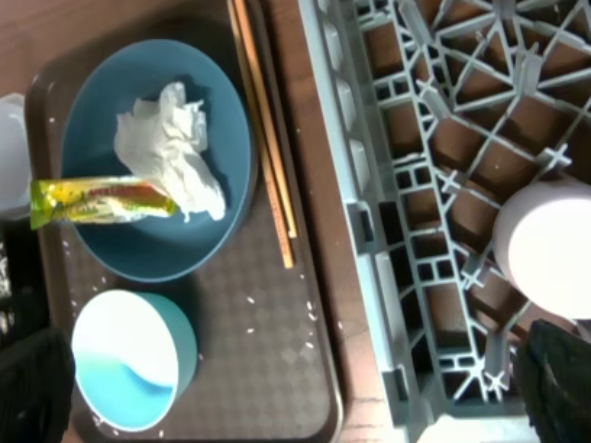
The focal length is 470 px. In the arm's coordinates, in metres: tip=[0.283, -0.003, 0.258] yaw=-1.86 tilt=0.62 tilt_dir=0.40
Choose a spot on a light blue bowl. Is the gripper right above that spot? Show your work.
Light blue bowl: pixel (155, 248)
Where the gripper would land: (443, 257)
Gap right in the image ≈ -0.252 m
Gap up in the image ≈ -0.002 m
Image right, in the arm's axes = (cos(yaw), sin(yaw)) = (cos(-1.86), sin(-1.86)) = (-0.285, -0.958)
Image up, in the arm's axes = (-sin(yaw), cos(yaw)) = (0.958, -0.285)
Move = gap right · image right + gap up · image up = -0.252 · (-0.285, -0.958) + (-0.002) · (0.958, -0.285) = (0.070, 0.242) m
Goal = tip + move = (0.283, -0.003) + (0.070, 0.242) = (0.353, 0.239) m
Length of the move = √(0.070² + 0.242²) = 0.252 m
Lined up (within 0.02 m)? 0.252 ≥ 0.02, so no
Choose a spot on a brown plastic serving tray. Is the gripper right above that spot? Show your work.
Brown plastic serving tray: pixel (258, 406)
Where the gripper would land: (443, 257)
Gap right in the image ≈ -0.152 m
Gap up in the image ≈ -0.134 m
Image right, in the arm's axes = (cos(yaw), sin(yaw)) = (cos(-1.86), sin(-1.86)) = (-0.285, -0.958)
Image up, in the arm's axes = (-sin(yaw), cos(yaw)) = (0.958, -0.285)
Move = gap right · image right + gap up · image up = -0.152 · (-0.285, -0.958) + (-0.134) · (0.958, -0.285) = (-0.085, 0.184) m
Goal = tip + move = (0.283, -0.003) + (-0.085, 0.184) = (0.198, 0.181) m
Length of the move = √((-0.085)² + 0.184²) = 0.203 m
Lined up (within 0.02 m)? 0.203 ≥ 0.02, so no
